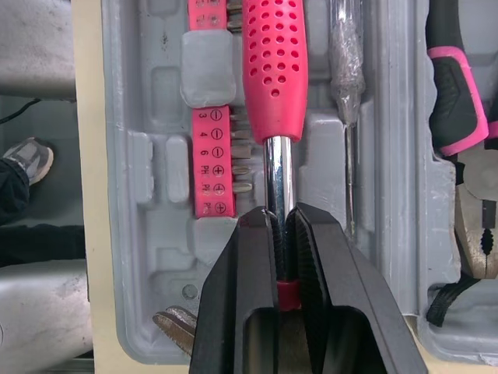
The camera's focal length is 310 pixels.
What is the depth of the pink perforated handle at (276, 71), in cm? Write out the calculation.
Actual span ~ 2.1 cm
Edges: (243, 71), (307, 71)
Span in pixels = 307 - 243 = 64 px
Distance = focal length * actual span / span in pixels = 310 * 2.1 / 64 = 10.2 cm
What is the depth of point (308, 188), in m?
0.13
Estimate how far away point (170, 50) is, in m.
0.14
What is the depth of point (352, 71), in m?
0.13
